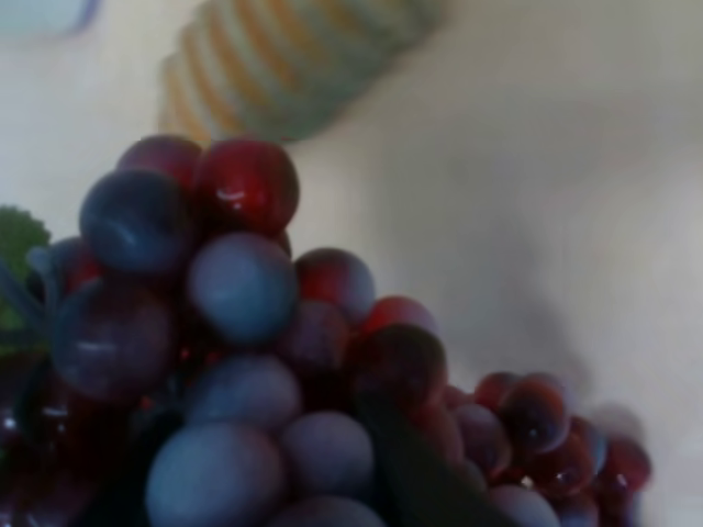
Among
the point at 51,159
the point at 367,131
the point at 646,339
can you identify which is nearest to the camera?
the point at 646,339

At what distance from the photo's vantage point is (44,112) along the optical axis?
438 mm

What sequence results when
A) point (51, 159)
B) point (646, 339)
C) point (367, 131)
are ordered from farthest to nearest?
1. point (51, 159)
2. point (367, 131)
3. point (646, 339)

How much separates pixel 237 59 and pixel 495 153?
0.098 meters

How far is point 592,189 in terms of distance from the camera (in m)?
0.221

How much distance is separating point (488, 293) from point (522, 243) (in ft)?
0.084

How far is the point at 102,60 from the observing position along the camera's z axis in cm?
38.3

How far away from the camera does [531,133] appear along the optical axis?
230 mm

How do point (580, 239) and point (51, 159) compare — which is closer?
point (580, 239)

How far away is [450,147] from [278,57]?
7.0 cm

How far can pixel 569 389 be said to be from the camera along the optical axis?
247 mm

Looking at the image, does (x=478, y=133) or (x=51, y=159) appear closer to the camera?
(x=478, y=133)

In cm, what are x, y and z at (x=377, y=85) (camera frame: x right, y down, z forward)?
(0.8, -7.6, 26.5)

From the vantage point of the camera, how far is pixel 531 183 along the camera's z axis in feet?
0.770

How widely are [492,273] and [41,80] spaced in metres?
0.333

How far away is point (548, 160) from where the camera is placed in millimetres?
229

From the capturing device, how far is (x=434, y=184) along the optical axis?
26.0 centimetres

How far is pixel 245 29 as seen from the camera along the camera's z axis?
0.236 m

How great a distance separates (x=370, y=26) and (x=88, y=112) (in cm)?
24.5

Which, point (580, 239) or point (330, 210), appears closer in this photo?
point (580, 239)

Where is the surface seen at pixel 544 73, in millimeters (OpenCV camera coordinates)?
(61, -67, 221)

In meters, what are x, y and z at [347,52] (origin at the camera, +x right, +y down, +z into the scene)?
(-0.004, -0.077, 0.231)

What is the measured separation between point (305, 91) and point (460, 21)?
6.0 cm
